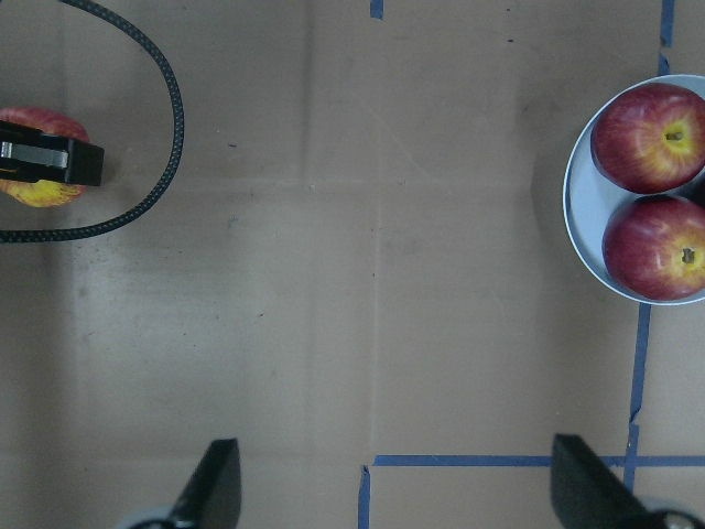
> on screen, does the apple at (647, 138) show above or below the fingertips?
In the 2D image, the apple at (647, 138) is above the fingertips.
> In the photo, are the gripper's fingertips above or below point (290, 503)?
In the photo, the gripper's fingertips are above point (290, 503).
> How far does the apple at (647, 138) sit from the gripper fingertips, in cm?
Distance is 30.7 cm.
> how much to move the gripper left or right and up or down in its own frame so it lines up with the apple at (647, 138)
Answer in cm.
You'd move 18.8 cm right and 12.5 cm up.
